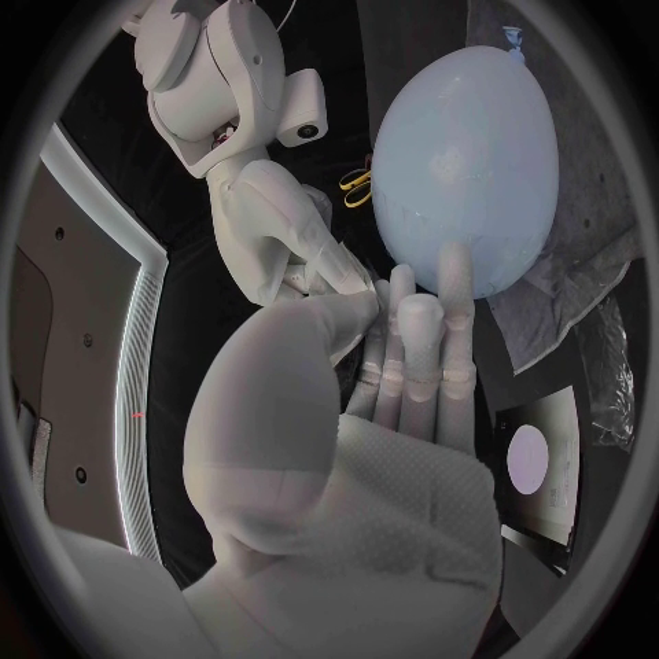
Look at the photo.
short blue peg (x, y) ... Not found
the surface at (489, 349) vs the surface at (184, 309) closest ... The surface at (489, 349)
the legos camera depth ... Not in the image
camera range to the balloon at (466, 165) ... 7.6 cm
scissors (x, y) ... (354, 186)
